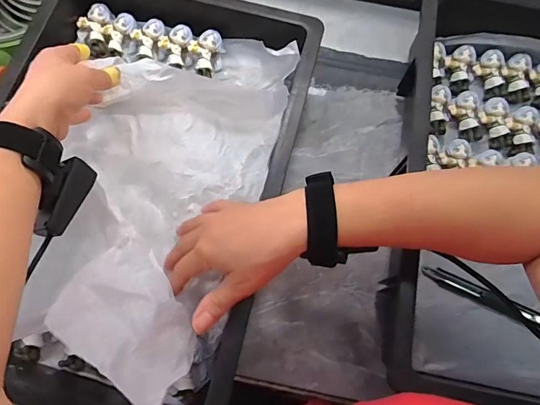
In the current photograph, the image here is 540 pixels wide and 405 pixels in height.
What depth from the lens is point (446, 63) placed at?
1.738 feet

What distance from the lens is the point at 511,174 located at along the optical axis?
276mm

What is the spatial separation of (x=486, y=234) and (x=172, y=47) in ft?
1.265

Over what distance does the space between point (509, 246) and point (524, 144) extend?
26.6 centimetres

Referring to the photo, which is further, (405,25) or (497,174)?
(405,25)

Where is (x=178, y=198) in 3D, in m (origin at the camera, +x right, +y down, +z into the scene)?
(-0.098, -0.004, 0.424)

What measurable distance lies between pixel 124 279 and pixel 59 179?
0.319 ft

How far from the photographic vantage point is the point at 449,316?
0.441 m

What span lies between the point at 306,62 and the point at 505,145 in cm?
25.6

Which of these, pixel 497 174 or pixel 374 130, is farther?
pixel 374 130

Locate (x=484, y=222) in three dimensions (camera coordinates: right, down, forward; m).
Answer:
(0.143, 0.013, 0.281)

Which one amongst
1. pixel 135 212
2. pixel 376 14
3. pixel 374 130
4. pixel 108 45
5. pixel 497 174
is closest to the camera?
pixel 497 174

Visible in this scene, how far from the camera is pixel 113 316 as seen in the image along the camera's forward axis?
315 mm

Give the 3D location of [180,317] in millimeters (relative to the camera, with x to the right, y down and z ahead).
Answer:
(-79, 100, 349)

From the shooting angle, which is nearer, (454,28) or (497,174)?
(497,174)

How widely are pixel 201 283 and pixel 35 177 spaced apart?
7.36 inches

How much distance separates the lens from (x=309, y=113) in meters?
0.520

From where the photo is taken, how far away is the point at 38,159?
0.916 ft

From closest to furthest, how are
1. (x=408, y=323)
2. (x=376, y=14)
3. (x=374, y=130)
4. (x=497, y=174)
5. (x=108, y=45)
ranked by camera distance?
(x=497, y=174), (x=408, y=323), (x=108, y=45), (x=374, y=130), (x=376, y=14)

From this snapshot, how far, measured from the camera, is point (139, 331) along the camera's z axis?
0.318 meters

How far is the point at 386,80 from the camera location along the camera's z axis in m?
0.543

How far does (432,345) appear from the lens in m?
0.433

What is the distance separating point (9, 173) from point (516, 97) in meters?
0.555
